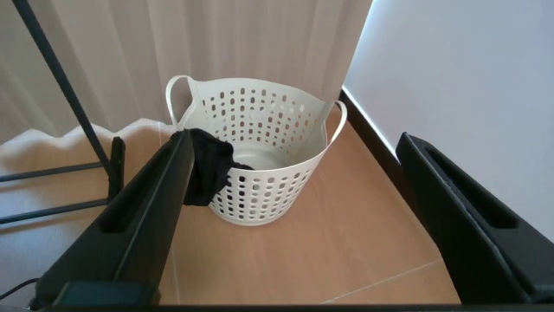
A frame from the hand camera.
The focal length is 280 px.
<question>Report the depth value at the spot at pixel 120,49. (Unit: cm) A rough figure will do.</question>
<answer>~93 cm</answer>
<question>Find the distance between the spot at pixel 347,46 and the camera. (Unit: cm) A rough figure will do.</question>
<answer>~114 cm</answer>
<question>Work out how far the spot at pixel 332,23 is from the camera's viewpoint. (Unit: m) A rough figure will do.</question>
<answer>~1.07 m</answer>
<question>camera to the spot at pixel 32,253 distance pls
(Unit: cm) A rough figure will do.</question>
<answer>~78 cm</answer>
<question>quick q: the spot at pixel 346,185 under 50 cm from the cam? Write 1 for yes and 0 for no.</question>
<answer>0</answer>
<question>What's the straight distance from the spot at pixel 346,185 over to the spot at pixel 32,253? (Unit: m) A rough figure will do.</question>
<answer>~1.01 m</answer>
